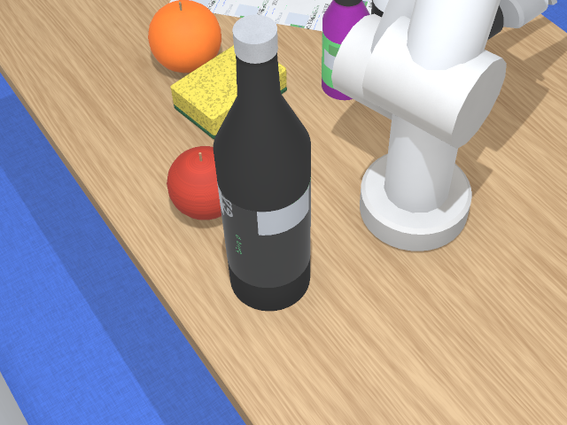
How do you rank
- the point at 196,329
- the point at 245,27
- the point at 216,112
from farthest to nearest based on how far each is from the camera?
the point at 216,112 → the point at 196,329 → the point at 245,27

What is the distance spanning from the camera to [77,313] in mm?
1532

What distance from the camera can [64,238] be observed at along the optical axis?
5.366 feet

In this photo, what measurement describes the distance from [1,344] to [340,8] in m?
0.949

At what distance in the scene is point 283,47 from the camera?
1.005 meters

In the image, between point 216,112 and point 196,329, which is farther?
point 216,112

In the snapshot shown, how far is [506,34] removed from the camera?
3.315ft

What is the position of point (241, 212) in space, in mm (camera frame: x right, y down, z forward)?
(-33, 0, 674)

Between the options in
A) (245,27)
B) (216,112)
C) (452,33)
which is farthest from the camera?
(216,112)

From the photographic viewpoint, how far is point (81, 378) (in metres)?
1.454

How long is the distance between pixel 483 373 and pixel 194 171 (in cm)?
32.0

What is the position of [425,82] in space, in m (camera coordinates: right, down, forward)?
(0.113, -0.103, 0.676)

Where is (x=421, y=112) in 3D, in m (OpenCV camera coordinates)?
(0.111, -0.081, 0.687)

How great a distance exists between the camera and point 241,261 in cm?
73.4

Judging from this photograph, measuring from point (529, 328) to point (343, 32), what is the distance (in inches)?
13.68

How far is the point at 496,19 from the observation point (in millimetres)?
814

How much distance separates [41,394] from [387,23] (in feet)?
3.218

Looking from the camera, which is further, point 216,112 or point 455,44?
point 216,112

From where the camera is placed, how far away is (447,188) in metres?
0.800

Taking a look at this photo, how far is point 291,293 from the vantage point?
2.535ft

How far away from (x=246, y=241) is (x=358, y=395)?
0.166 metres

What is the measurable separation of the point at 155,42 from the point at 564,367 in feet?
1.765

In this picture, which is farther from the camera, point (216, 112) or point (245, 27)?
point (216, 112)
